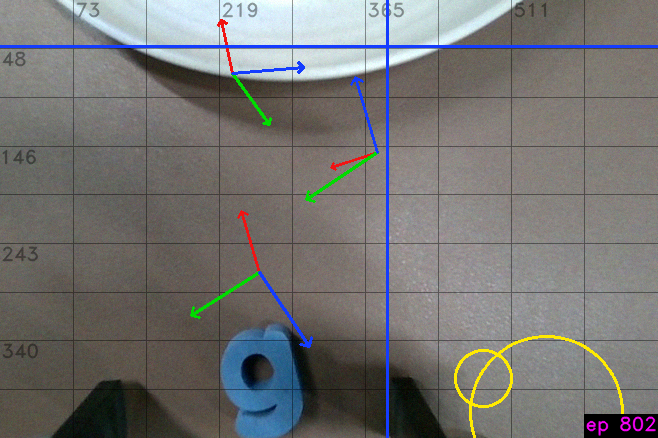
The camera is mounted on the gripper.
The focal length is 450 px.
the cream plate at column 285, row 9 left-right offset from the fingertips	Right: 0.4 inches
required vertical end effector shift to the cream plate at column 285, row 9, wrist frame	Up: 5.0 inches
